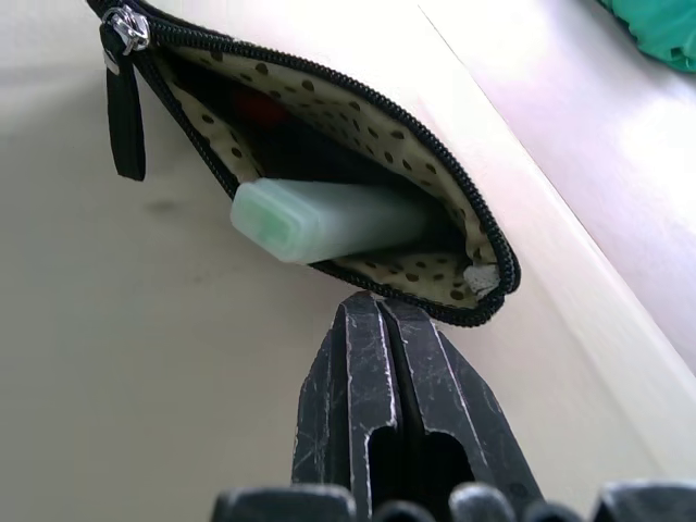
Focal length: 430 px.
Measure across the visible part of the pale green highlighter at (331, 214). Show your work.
True size ≈ 2.4 cm
Edge pixels: (329, 258), (334, 184)
Size in the image = √((334 − 329)² + (258 − 184)²) = 74 px
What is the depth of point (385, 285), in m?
0.130
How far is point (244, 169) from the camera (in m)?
0.146
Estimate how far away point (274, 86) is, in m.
0.129
